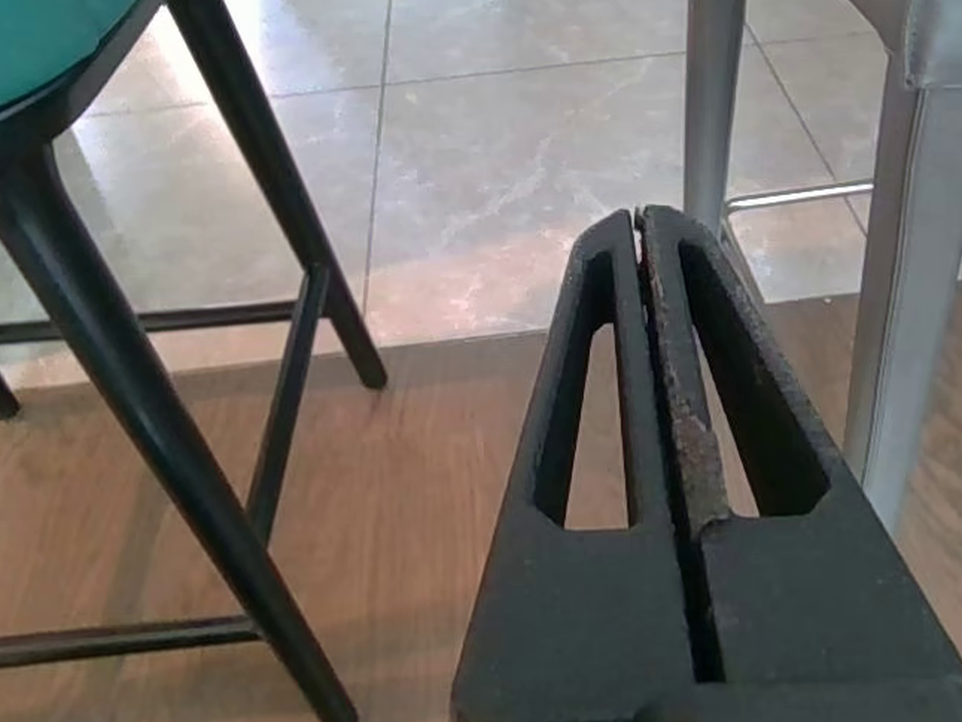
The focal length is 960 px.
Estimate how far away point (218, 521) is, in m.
0.61
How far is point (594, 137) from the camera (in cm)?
140.2
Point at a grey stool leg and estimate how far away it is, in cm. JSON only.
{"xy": [934, 119], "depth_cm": 42.5}
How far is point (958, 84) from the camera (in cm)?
41.6
